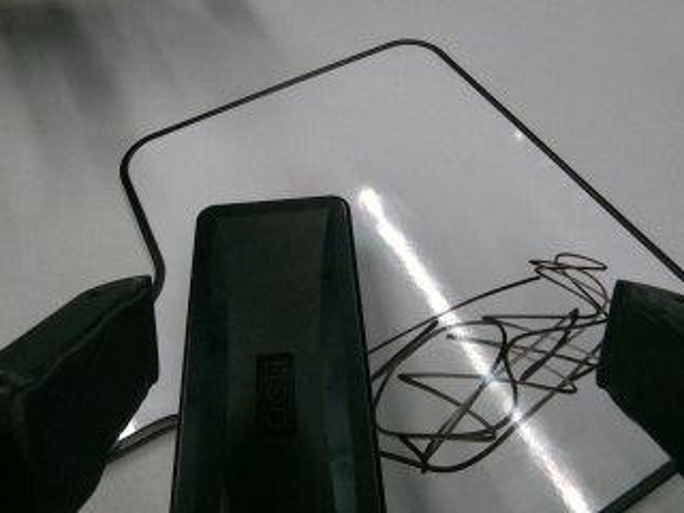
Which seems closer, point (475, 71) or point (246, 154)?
point (246, 154)

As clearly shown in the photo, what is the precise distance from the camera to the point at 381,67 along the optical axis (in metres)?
0.23

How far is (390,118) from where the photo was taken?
0.684 ft

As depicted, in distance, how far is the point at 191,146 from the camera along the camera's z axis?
203 mm

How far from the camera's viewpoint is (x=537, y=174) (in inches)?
7.48

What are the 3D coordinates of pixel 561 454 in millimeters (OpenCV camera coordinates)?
(64, 58, 136)

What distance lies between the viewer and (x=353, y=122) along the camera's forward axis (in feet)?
0.68

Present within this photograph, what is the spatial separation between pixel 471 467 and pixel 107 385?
0.11 metres

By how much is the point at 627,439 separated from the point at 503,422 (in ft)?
0.12

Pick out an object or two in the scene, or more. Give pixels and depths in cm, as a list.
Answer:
- black eraser [276,362]: 12.2 cm
- glossy whiteboard [475,150]: 19.7 cm
- scribble [494,362]: 15.1 cm

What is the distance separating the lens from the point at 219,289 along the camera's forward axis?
0.13 meters

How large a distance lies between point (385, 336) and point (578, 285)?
70 mm

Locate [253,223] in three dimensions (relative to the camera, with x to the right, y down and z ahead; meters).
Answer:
(-0.028, -0.010, 0.144)

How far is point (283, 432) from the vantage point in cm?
11.3

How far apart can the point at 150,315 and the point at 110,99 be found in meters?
0.18

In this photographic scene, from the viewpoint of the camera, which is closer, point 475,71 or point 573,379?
point 573,379

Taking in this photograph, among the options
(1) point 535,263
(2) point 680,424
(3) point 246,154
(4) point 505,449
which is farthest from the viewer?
(3) point 246,154

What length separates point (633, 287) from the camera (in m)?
0.08
